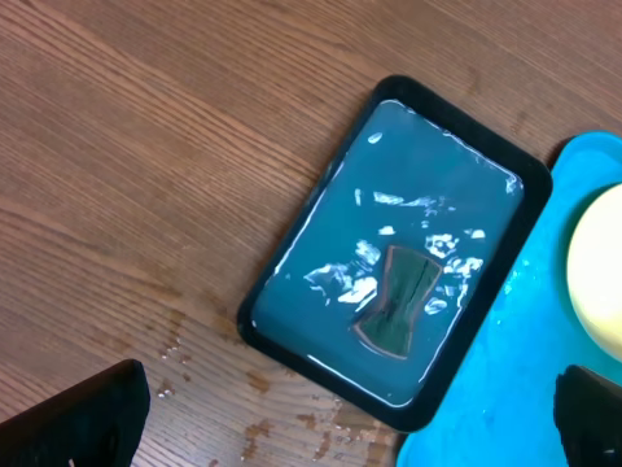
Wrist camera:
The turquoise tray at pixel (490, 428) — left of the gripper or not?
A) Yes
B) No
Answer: B
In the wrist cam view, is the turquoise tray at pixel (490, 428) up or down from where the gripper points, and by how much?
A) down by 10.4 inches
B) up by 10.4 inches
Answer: A
